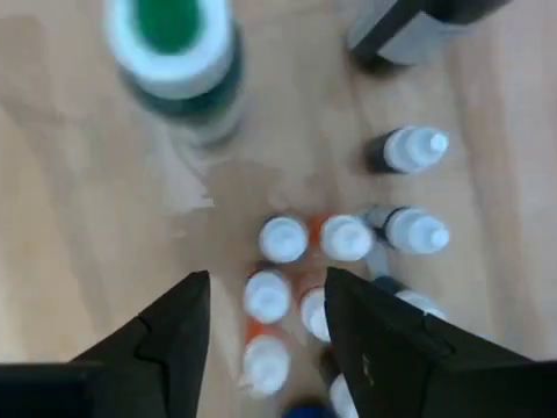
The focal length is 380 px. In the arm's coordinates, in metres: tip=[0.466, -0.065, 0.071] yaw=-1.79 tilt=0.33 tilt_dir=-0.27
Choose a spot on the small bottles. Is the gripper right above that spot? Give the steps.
Small bottles: pixel (284, 237)
Going straight down, the gripper lands at: (247, 247)
Offset right in the picture ≈ 0.016 m
Offset up in the picture ≈ 0.007 m
Picture right, in the arm's axes = (cos(yaw), sin(yaw)) = (cos(-1.79), sin(-1.79)) = (-0.217, -0.976)
Picture up, in the arm's axes = (-sin(yaw), cos(yaw)) = (0.976, -0.217)
Move = offset right × picture right + offset up × picture up = 0.016 × (-0.217, -0.976) + 0.007 × (0.976, -0.217) = (0.003, -0.017) m
Target = tip + move = (0.466, -0.065) + (0.003, -0.017) = (0.469, -0.082) m
Length of the move = √(0.003² + (-0.017)²) = 0.017 m
Lined up (within 0.02 m)? 0.017 < 0.02, so yes
